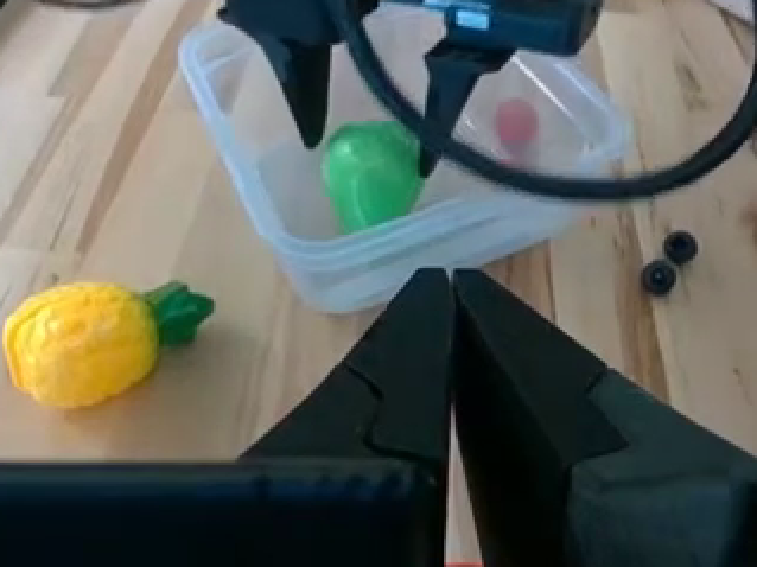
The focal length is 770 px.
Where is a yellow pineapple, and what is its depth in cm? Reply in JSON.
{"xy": [91, 342], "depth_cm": 29.0}
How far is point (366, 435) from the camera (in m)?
0.06
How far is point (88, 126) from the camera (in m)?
0.44
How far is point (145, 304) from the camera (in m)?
0.31
